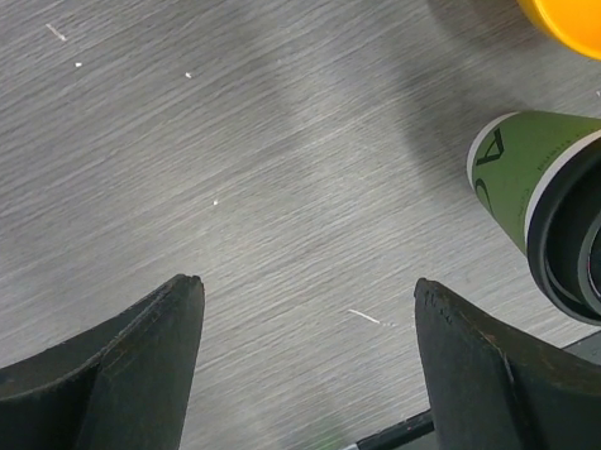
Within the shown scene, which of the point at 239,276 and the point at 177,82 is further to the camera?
the point at 239,276

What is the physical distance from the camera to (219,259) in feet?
1.01

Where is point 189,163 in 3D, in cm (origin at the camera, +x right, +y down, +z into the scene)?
(-6.3, -3.5, 28.5)

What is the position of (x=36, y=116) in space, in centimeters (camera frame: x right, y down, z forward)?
(-14.1, -5.8, 26.9)

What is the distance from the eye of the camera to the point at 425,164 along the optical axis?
298mm

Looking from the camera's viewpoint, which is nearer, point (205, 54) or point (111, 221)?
point (205, 54)

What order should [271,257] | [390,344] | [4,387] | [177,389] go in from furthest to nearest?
1. [390,344]
2. [271,257]
3. [177,389]
4. [4,387]

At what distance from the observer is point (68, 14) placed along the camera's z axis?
0.25 m

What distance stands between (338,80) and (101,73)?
0.13 metres

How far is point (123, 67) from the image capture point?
263 mm

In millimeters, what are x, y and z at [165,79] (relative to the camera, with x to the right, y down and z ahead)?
(-72, -78, 267)

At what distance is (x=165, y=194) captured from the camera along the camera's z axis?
291mm

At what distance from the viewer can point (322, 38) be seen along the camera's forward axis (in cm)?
26.6

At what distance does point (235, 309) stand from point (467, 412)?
0.24 meters

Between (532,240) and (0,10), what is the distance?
272 millimetres

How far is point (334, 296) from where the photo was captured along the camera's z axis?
32.6 centimetres

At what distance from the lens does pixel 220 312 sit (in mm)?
323

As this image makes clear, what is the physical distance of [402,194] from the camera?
0.996 feet

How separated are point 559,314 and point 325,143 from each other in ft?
0.70

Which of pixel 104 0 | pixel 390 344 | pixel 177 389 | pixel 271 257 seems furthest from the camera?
pixel 390 344

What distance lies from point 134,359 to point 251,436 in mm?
300

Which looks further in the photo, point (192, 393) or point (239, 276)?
point (192, 393)

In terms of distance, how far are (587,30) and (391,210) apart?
14.0 centimetres
